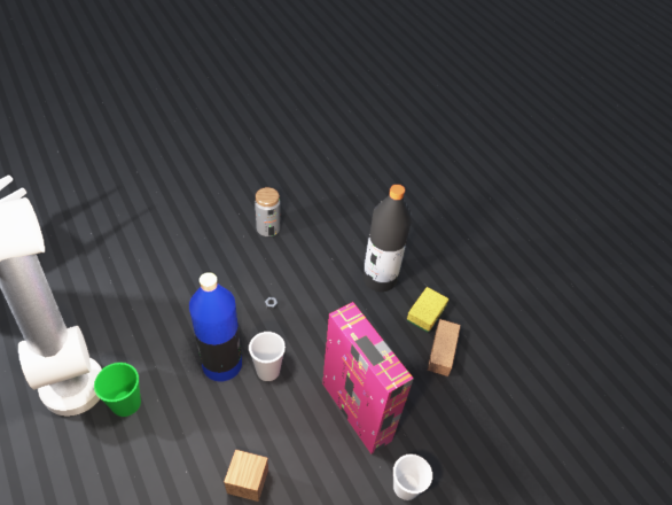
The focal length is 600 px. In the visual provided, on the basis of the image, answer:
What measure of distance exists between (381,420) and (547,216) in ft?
2.943

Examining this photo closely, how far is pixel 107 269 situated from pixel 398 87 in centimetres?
113.5

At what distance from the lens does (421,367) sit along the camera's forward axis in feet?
4.482

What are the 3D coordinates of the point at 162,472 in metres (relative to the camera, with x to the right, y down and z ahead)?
(-0.343, 0.434, 1.179)

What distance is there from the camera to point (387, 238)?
134.4cm

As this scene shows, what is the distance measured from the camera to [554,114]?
6.629 feet

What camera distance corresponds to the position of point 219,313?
3.718 ft

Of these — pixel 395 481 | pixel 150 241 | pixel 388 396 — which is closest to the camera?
pixel 388 396

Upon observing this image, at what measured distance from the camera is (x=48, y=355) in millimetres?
1130

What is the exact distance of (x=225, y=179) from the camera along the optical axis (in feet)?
5.636

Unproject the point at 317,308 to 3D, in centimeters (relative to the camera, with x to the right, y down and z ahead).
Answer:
(-4.6, 13.5, 145.4)

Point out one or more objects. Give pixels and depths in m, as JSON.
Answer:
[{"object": "cube", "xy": [247, 475], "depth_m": 1.121}, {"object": "cup", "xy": [267, 351], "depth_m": 1.325}, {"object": "sponge", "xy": [427, 309], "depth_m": 1.429}]

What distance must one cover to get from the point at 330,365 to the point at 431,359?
0.824 ft

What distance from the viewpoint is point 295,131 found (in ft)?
6.149

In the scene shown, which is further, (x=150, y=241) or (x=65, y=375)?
(x=150, y=241)

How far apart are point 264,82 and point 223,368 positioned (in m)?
1.112

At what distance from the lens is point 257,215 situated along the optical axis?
5.049 ft
